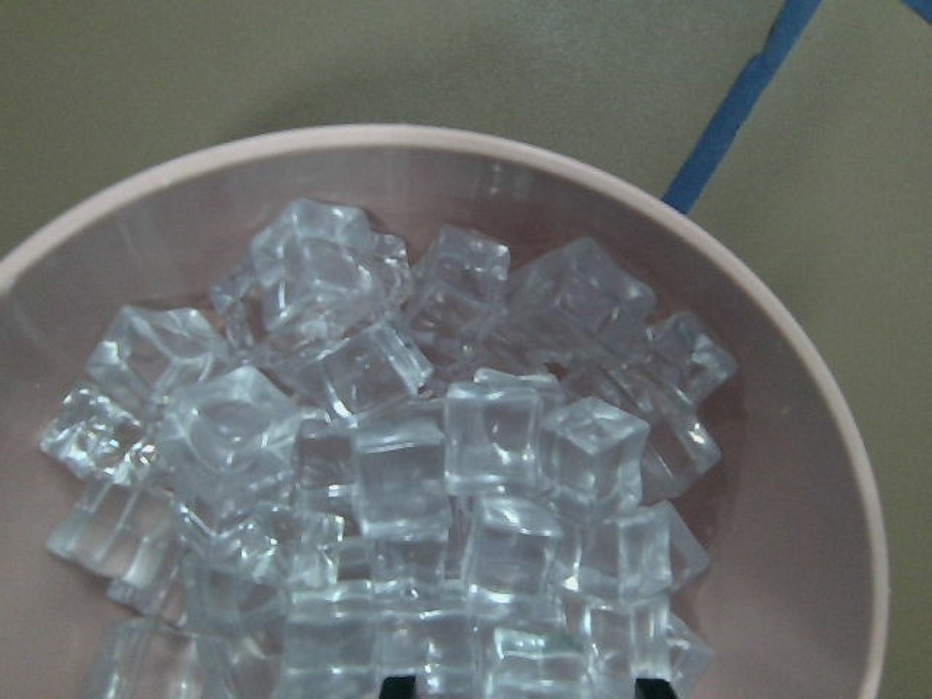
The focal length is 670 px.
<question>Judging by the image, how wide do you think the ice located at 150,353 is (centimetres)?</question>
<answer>Roughly 2.8 cm.</answer>
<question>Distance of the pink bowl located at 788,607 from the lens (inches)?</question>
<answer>The camera is 6.3 in from the pink bowl located at 788,607.</answer>
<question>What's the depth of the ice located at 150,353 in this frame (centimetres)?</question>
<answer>I'd say 15.7 cm.</answer>
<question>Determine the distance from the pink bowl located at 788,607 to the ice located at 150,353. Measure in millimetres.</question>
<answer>About 162 mm, straight-line.</answer>
